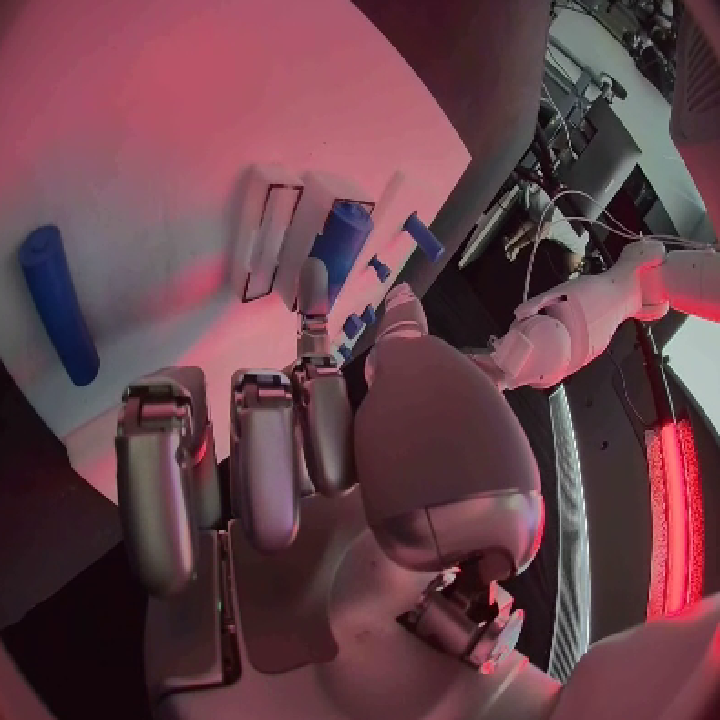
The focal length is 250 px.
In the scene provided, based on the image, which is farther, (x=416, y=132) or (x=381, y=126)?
(x=416, y=132)

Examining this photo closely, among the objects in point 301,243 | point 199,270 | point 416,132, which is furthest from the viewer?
point 416,132

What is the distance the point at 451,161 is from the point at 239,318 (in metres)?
0.232

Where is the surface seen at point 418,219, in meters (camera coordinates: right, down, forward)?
(0.056, -0.106, 0.214)

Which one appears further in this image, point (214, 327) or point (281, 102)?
point (214, 327)

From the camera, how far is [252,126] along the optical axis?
6.9 centimetres

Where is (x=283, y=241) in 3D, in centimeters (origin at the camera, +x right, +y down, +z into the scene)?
(-3.7, -4.6, 10.9)

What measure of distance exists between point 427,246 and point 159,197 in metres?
0.206

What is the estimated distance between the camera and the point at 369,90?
0.090 metres

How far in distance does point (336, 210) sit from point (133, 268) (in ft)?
0.300

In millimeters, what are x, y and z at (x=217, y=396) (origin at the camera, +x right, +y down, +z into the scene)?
(-116, 25, 180)

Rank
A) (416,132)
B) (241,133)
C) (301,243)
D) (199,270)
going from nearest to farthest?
(241,133), (199,270), (301,243), (416,132)

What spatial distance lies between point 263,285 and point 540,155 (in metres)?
0.862

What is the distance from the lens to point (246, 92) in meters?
0.058

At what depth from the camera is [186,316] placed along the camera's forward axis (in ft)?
0.345

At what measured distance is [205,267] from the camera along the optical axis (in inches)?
3.79

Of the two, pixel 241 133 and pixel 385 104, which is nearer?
pixel 241 133

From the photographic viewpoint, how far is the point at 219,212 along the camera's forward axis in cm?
8.4

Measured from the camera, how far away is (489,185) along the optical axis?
1.354 ft

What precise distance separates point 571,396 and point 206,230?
3.757 metres

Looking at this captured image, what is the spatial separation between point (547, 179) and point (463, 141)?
649 millimetres

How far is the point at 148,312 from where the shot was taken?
0.084 m

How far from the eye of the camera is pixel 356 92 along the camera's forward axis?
0.285ft
